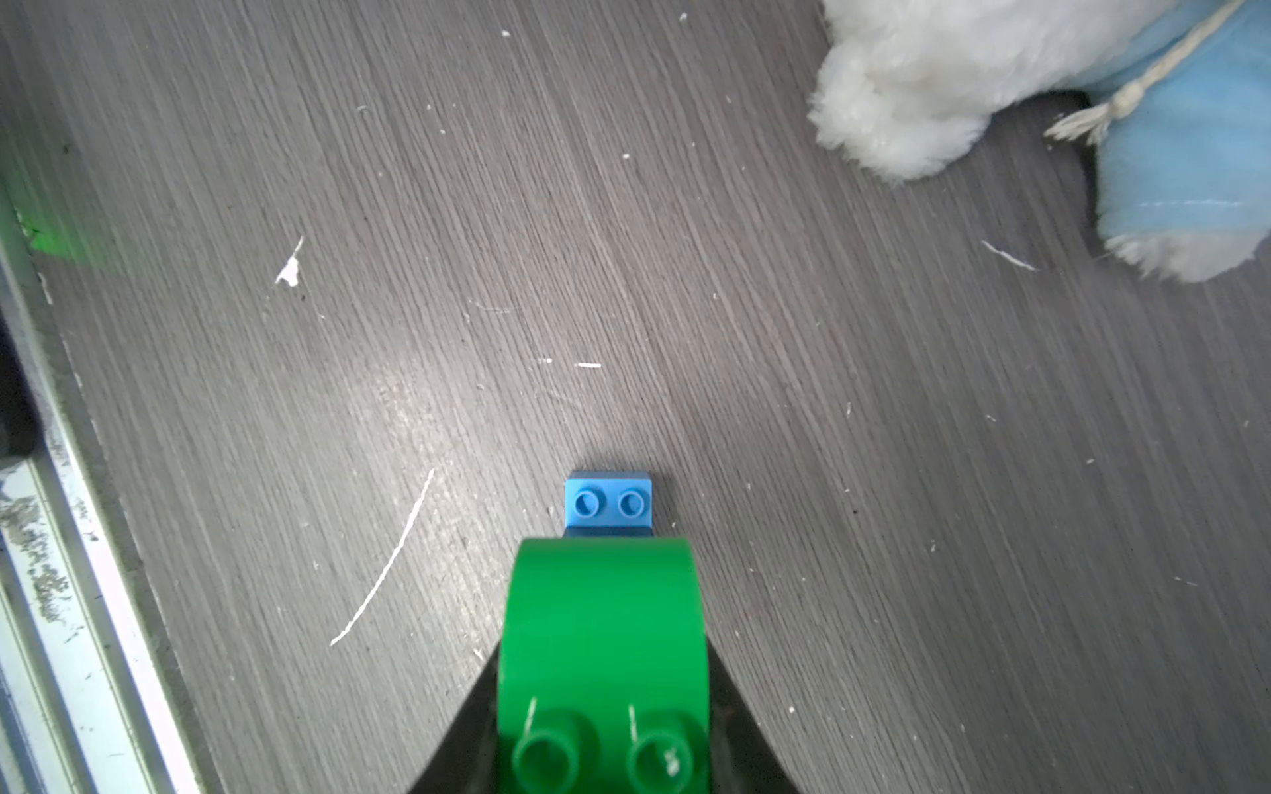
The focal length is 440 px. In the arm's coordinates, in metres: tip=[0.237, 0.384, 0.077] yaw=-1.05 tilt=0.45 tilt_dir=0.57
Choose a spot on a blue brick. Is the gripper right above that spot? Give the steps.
Blue brick: at (608, 503)
Spot straight below the gripper: (615, 653)
Offset right in the image ≈ -0.005 m
Offset up in the image ≈ 0.016 m
Image right, in the arm's axes = (cos(yaw), sin(yaw)) = (cos(-1.05), sin(-1.05)) = (0.498, -0.867)
Image up, in the arm's axes = (-sin(yaw), cos(yaw)) = (0.867, 0.498)
Move = offset right × image right + offset up × image up = -0.005 × (0.498, -0.867) + 0.016 × (0.867, 0.498) = (0.011, 0.012) m
Goal = tip + move = (0.237, 0.384) + (0.011, 0.012) = (0.248, 0.396) m
Distance to move = √(0.011² + 0.012²) = 0.016 m
Lined up (within 0.02 m)? 0.016 < 0.02, so yes
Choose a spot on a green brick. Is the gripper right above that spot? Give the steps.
Green brick: at (606, 618)
Spot straight below the gripper: (615, 653)
Offset right in the image ≈ -0.001 m
Offset up in the image ≈ 0.018 m
Image right, in the arm's axes = (cos(yaw), sin(yaw)) = (cos(-1.05), sin(-1.05)) = (0.498, -0.867)
Image up, in the arm's axes = (-sin(yaw), cos(yaw)) = (0.867, 0.498)
Move = offset right × image right + offset up × image up = -0.001 × (0.498, -0.867) + 0.018 × (0.867, 0.498) = (0.015, 0.010) m
Goal = tip + move = (0.237, 0.384) + (0.015, 0.010) = (0.252, 0.394) m
Distance to move = √(0.015² + 0.010²) = 0.018 m
Lined up (within 0.02 m)? 0.018 < 0.02, so yes
